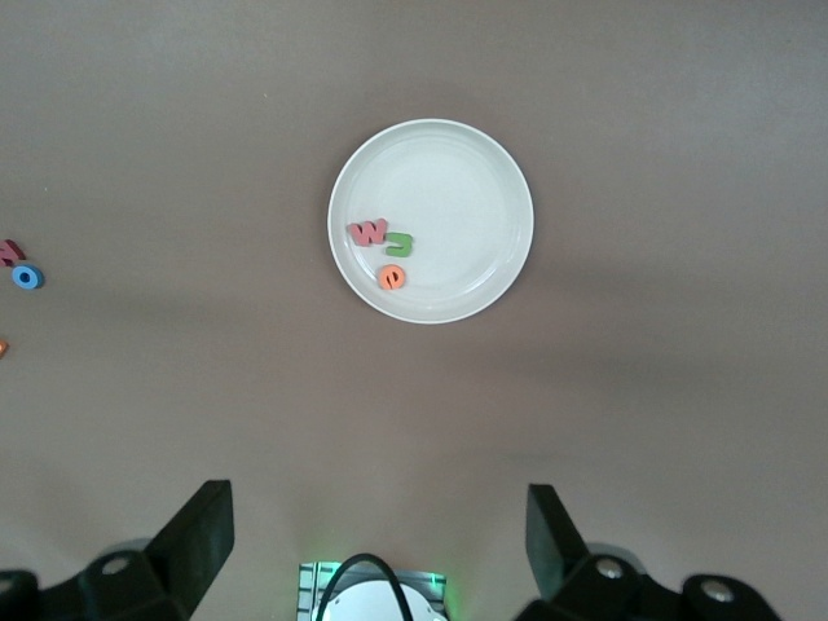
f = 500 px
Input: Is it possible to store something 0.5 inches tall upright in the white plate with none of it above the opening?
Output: Yes
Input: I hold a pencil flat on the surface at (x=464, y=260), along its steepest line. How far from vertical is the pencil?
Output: 88°
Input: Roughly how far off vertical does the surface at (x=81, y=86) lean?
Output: 90°
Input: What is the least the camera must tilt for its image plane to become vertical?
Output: 70°
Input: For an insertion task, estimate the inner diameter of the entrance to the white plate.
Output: 7.4 inches
